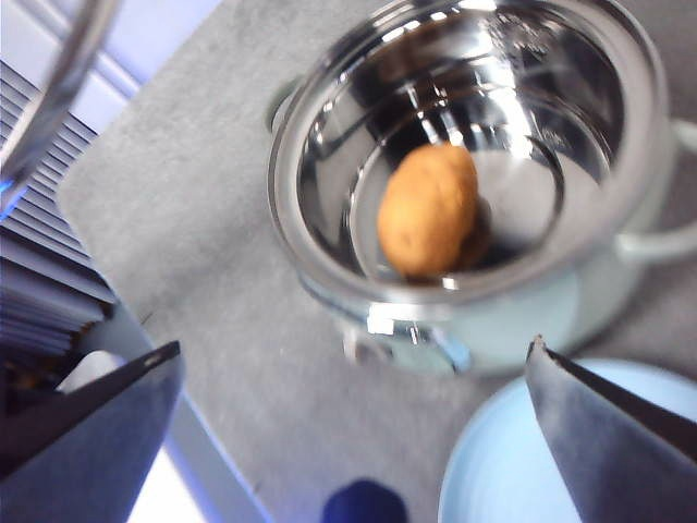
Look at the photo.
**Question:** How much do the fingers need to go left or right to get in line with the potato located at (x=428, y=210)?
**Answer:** right by 0.046 metres

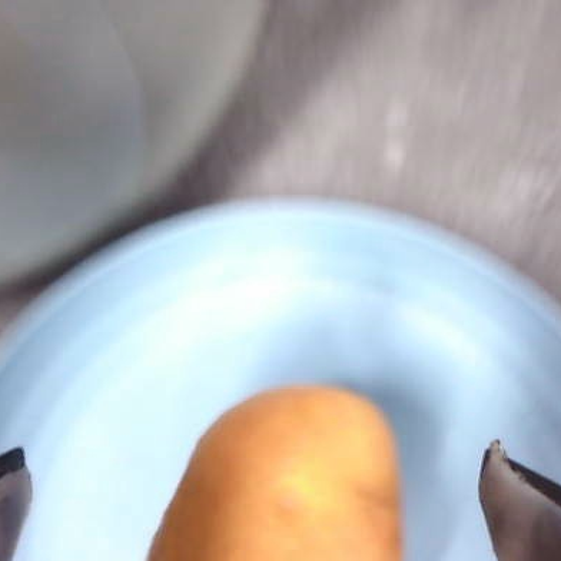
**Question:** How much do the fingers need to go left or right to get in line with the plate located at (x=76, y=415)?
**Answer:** left by 0.058 metres

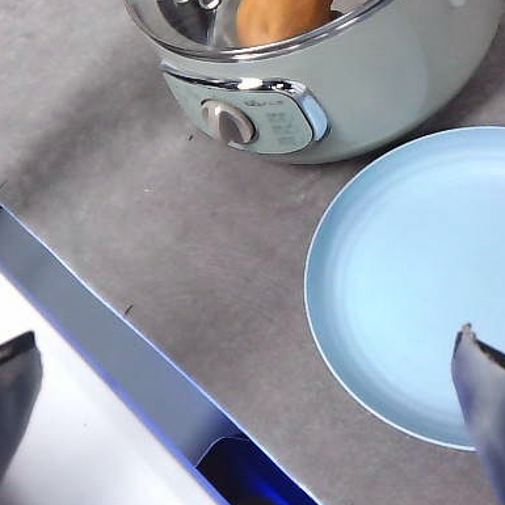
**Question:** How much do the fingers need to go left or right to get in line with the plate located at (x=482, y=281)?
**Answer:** right by 0.143 metres

